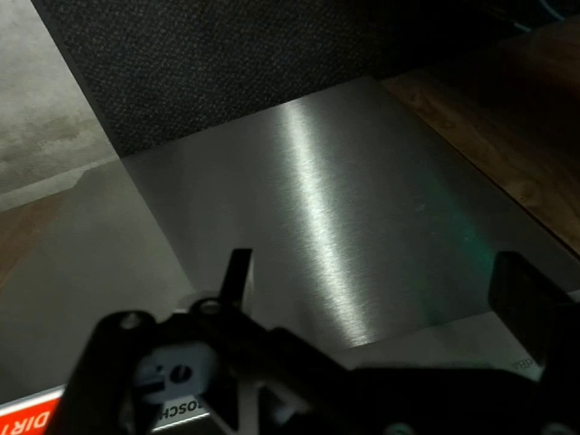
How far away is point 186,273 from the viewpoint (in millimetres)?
466

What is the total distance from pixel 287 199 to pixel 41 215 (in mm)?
530

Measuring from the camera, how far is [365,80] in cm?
82.3

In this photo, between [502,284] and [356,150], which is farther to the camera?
[356,150]

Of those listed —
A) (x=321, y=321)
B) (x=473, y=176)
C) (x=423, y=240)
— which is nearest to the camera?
(x=321, y=321)

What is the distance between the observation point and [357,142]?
61.1 cm

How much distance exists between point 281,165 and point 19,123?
0.631 metres

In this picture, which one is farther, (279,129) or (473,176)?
(279,129)

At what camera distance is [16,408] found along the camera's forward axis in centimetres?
36.6

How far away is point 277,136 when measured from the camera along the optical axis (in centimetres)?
72.2

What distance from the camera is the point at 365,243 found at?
0.419 metres

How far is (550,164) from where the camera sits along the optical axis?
0.461 m

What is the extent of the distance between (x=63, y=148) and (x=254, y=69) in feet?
1.458

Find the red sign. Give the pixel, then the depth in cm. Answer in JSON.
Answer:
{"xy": [19, 415], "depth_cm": 35.7}

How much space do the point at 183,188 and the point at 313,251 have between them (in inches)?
11.72

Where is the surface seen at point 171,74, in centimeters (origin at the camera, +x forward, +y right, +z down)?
(88.5, -23.7, -28.7)

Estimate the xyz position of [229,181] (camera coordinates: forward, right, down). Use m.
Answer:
(0.632, -0.087, -0.051)

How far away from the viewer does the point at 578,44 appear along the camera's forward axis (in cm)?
71.1
